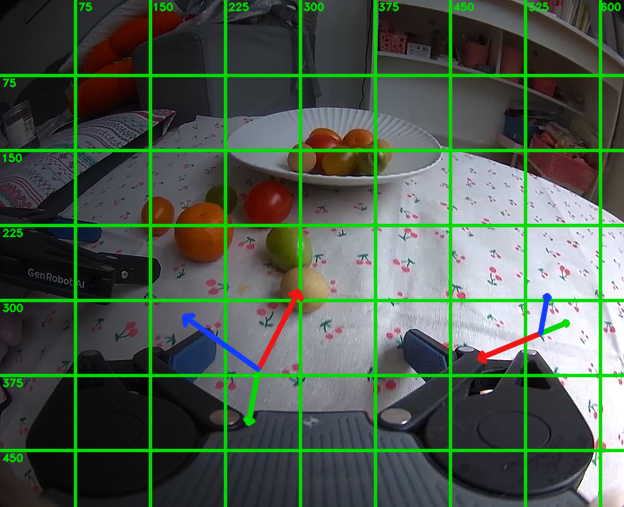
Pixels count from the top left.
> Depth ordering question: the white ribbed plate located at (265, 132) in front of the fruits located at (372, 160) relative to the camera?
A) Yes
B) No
B
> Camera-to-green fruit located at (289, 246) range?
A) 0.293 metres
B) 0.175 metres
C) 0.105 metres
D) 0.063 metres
B
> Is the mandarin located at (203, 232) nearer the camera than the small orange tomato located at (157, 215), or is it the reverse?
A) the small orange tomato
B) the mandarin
B
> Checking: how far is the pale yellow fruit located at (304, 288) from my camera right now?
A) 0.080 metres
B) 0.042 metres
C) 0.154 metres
C
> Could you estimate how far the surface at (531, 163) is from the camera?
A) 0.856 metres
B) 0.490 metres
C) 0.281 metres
A
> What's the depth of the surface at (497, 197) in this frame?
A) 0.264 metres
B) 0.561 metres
A
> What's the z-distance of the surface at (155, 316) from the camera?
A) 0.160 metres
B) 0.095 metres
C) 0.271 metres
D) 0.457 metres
A
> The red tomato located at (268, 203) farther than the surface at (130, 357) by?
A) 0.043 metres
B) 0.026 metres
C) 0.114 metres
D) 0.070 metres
D
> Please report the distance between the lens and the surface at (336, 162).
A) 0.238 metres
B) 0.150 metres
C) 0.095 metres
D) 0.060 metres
A
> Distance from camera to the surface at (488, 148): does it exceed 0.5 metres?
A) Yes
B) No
A
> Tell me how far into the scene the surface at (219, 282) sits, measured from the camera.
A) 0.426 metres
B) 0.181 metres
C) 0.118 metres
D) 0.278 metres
B
